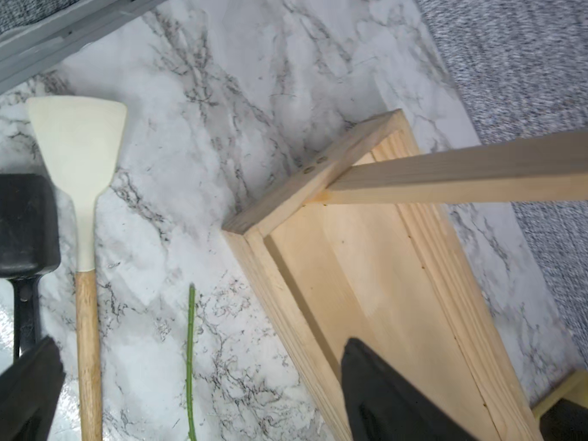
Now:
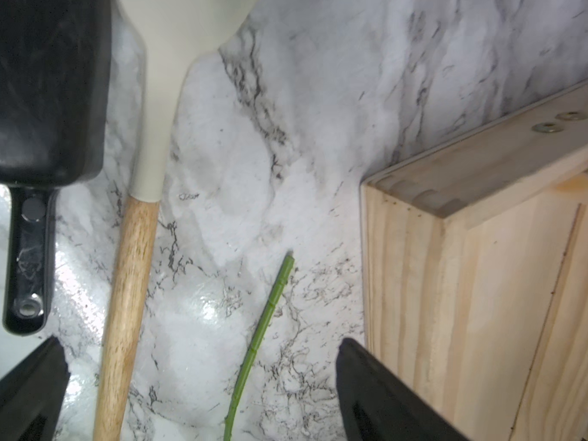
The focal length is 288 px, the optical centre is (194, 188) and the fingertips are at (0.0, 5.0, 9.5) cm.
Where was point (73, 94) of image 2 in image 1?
[37, 228]
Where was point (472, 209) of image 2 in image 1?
[258, 225]
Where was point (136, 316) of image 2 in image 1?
[93, 345]
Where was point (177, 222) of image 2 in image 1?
[110, 282]
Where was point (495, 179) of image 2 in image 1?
[274, 206]
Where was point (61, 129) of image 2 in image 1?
[33, 244]
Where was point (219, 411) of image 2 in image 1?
[182, 427]
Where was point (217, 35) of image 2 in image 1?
[105, 181]
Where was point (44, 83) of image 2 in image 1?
[23, 226]
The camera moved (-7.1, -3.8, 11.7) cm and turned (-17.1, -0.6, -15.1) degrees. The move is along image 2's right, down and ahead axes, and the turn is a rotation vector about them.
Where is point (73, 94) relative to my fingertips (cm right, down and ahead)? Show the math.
In image 1: (37, 228)
Lens distortion: small
Without the rotation = (37, 228) rotated by (17.1, 0.6, 15.1) degrees = (43, 99)
Shift in x = 43 − 73 = -30 px
Pixels from centre = 43 − 194 = -151 px
Depth = (focal length × move right − pixels from centre × move ahead) / shift = (288 × (-7.1) − (-151) × 11.7) / (-30) = (-2044.8 − (-1766.7)) / (-30) = -278.1 / (-30) = 9.3 cm
Right of the camera = (x − centre x) × depth / focal length = (73 − 194) × 9.3 / 288 = -3.9 cm
Down from the camera = (y − centre y) × depth / focal length = (94 − 188) × 9.3 / 288 = -3.0 cm
From the fingertips = (right, down, depth) − fingertips = (-3.9, -3.0, 9.3) − (0.0, 5.0, 9.5) = (-3.9, -8.0, -0.2) cm
Between the fingers? no
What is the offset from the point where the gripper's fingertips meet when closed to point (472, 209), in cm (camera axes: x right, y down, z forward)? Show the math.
In image 1: (258, 225)
Lens distortion: small
Without the rotation = (258, 225) rotated by (17.1, 0.6, 15.1) degrees = (260, 155)
Shift in x = 260 − 472 = -212 px
Pixels from centre = 260 − 194 = 66 px
Depth = (focal length × move right − pixels from centre × move ahead) / shift = (288 × (-7.1) − 66 × 11.7) / (-212) = (-2044.8 − 772.2) / (-212) = -2817 / (-212) = 13.3 cm
Right of the camera = (x − centre x) × depth / focal length = (472 − 194) × 13.3 / 288 = 12.8 cm
Down from the camera = (y − centre y) × depth / focal length = (209 − 188) × 13.3 / 288 = 1.0 cm
From the fingertips = (right, down, depth) − fingertips = (12.8, 1.0, 13.3) − (0.0, 5.0, 9.5) = (12.8, -4.0, 3.8) cm
Between the fingers? no
